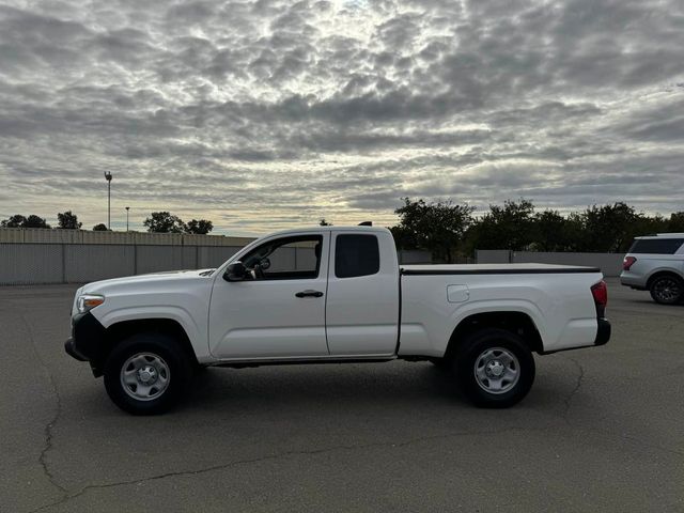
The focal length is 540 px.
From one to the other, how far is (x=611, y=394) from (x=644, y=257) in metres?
11.2

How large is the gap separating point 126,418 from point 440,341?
3193 millimetres

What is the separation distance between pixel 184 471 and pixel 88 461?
81 centimetres

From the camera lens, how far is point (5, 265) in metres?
23.1

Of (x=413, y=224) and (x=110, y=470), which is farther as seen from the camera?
(x=413, y=224)

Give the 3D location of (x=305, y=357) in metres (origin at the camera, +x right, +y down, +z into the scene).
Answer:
(-0.37, 1.02, 5.45)

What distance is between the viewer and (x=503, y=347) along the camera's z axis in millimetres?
5500

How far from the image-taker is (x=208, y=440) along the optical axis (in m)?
4.64

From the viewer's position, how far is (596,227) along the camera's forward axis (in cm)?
4853

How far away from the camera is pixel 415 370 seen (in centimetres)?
721

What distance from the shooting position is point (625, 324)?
11602 millimetres

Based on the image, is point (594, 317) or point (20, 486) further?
point (594, 317)

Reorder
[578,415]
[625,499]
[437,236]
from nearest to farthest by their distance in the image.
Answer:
1. [625,499]
2. [578,415]
3. [437,236]

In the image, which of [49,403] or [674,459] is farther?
[49,403]

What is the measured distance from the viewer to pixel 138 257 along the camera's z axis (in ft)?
89.0

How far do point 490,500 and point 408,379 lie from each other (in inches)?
124

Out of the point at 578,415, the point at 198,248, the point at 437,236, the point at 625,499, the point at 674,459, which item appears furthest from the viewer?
the point at 437,236

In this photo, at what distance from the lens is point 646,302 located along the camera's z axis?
1617 centimetres

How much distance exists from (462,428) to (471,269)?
5.51 feet

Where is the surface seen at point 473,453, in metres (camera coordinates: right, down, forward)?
(1.07, 1.59, 4.34)

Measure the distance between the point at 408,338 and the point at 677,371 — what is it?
165 inches

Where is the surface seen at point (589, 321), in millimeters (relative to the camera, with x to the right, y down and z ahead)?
(2611, 682, 5680)

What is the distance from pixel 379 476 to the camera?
3924 mm
